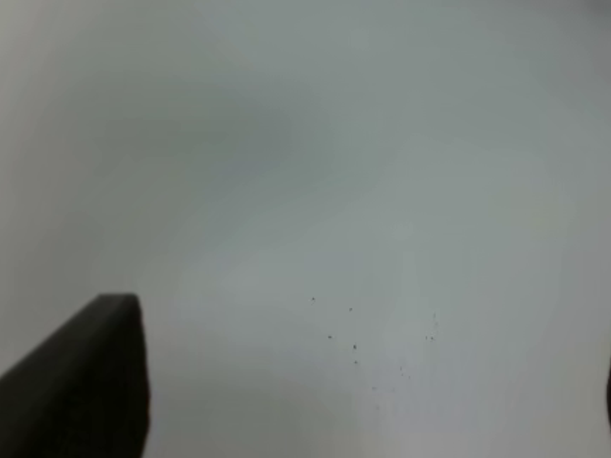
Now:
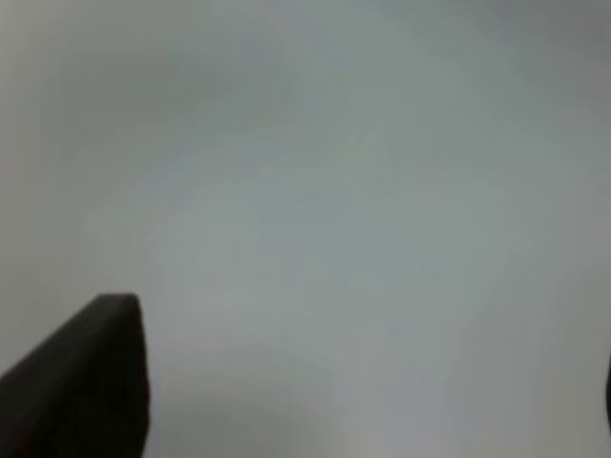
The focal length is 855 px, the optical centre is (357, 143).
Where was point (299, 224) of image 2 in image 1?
[312, 200]
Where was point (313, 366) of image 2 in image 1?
[327, 347]
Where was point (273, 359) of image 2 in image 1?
[286, 339]
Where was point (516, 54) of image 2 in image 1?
[537, 30]
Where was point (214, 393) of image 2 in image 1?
[223, 374]
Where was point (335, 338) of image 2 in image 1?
[351, 318]
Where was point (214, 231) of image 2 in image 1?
[224, 207]
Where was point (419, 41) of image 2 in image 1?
[436, 17]
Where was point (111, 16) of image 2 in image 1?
out of view
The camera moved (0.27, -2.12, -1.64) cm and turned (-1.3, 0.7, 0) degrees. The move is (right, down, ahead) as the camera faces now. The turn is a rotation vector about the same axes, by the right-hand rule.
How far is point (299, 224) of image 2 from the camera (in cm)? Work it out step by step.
Same point in image 1: (312, 200)
Lens distortion: small
With the camera's turn undone = (312, 200) rotated by (1.3, -0.7, 0) degrees = (302, 181)
Disparity in y = 181 − 224 = -43 px
Pixels from centre = 181 − 143 = 38 px
Depth = (focal length × move down − pixels from centre × move ahead) / disparity = (855 × (-2.12) − 38 × (-1.64)) / (-43) = (-1812.6 − (-62.32)) / (-43) = -1750.28 / (-43) = 40.7 cm
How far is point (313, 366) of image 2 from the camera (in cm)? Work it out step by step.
Same point in image 1: (327, 347)
Lens distortion: small
With the camera's turn undone = (327, 347) rotated by (1.3, -0.7, 0) degrees = (317, 327)
Disparity in y = 327 − 366 = -39 px
Pixels from centre = 327 − 143 = 184 px
Depth = (focal length × move down − pixels from centre × move ahead) / disparity = (855 × (-2.12) − 184 × (-1.64)) / (-39) = (-1812.6 − (-301.76)) / (-39) = -1510.84 / (-39) = 38.7 cm
